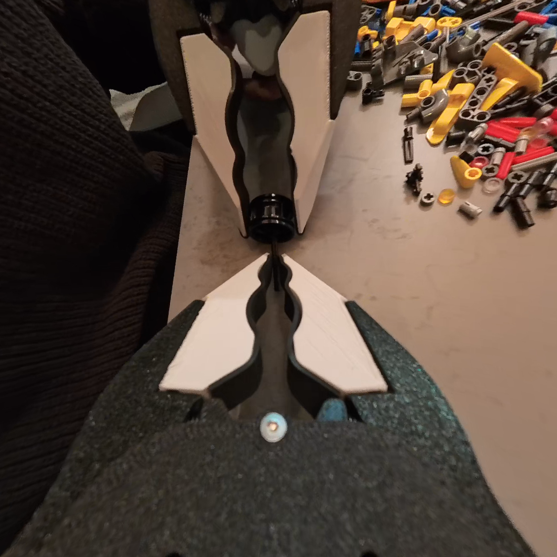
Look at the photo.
Estimate the distance between the camera and the worktop at <392, 286>. I need it in meters.
Looks like 0.135 meters.
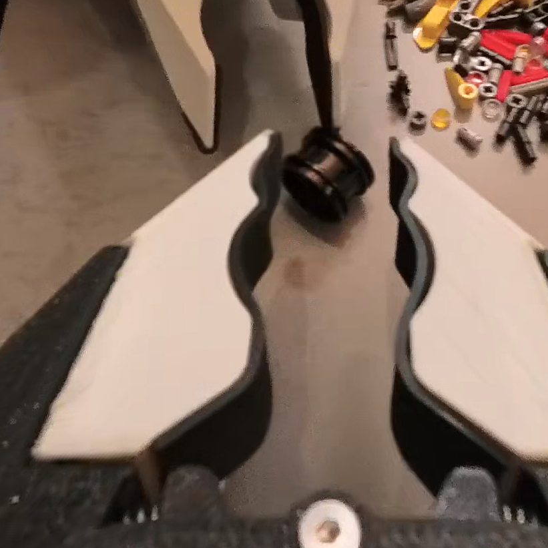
Estimate the distance between the camera and point <137, 407>. I need it in meters.
Looks like 0.074 meters.
